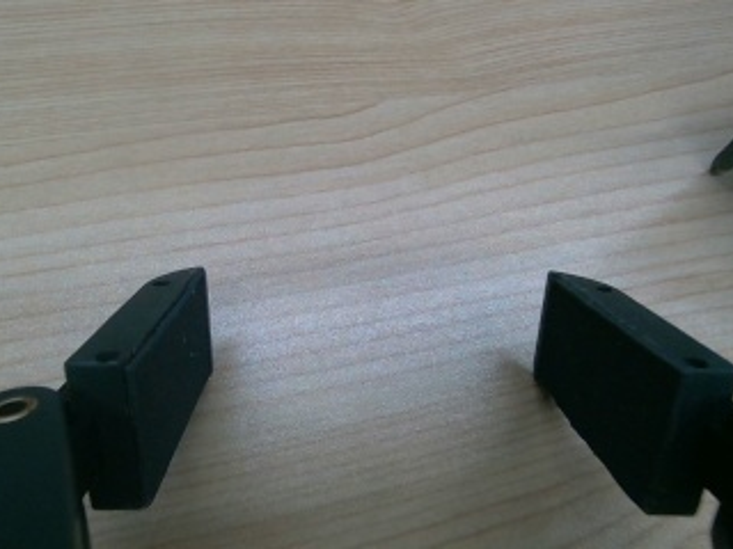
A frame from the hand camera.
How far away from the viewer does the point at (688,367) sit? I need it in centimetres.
6.5cm
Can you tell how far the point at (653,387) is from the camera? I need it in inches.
2.7in
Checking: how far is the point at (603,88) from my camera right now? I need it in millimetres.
157mm
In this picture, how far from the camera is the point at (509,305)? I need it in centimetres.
11.7cm
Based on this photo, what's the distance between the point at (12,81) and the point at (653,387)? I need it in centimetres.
17.5cm
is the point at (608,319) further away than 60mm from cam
yes
